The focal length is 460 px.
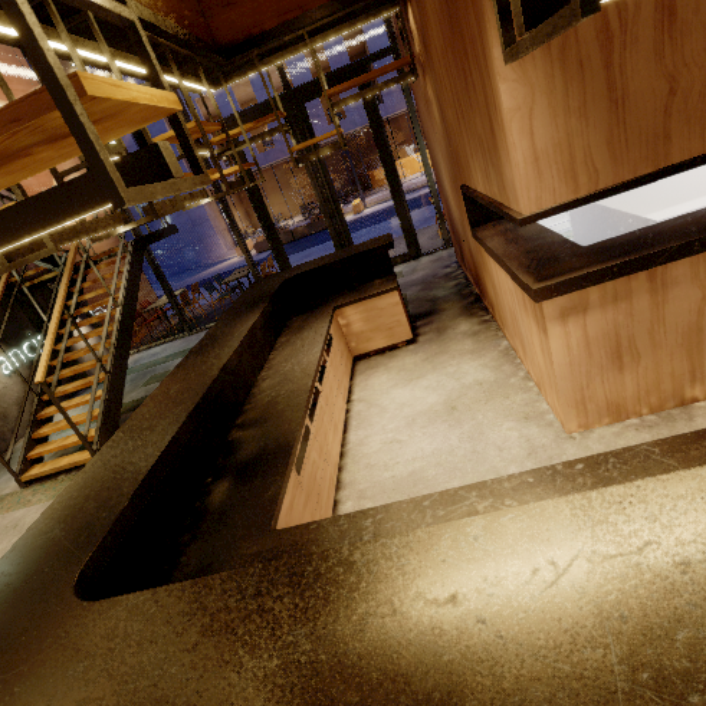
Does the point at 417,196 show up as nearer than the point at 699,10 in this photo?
No

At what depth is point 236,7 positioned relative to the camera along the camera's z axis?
16.1 feet

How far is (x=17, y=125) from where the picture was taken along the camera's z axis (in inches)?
34.4

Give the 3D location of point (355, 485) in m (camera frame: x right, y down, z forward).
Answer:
(0.03, 1.08, 3.70)

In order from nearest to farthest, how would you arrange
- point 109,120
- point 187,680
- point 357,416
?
1. point 109,120
2. point 187,680
3. point 357,416

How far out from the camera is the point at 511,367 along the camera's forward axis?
4480 millimetres

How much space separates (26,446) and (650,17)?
7.62 m

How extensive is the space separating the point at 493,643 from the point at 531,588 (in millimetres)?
174

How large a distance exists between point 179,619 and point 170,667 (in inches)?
6.6

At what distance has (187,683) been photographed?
4.15 ft

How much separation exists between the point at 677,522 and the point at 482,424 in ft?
8.73

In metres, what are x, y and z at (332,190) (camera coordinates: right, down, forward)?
(-0.38, -3.15, 9.07)

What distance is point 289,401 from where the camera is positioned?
3622 millimetres

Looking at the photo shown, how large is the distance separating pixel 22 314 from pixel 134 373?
7.39 feet

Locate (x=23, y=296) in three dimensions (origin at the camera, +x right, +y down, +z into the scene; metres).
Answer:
(-6.33, -1.06, 8.96)

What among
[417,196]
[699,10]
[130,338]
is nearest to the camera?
[699,10]

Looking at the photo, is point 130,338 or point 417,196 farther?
point 417,196

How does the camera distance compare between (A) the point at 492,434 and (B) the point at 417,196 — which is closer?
(A) the point at 492,434

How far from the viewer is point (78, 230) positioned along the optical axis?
247 cm

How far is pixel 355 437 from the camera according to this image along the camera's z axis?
170 inches

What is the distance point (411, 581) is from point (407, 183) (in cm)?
2672

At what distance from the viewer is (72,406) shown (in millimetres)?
6344

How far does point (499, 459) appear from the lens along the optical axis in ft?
11.1
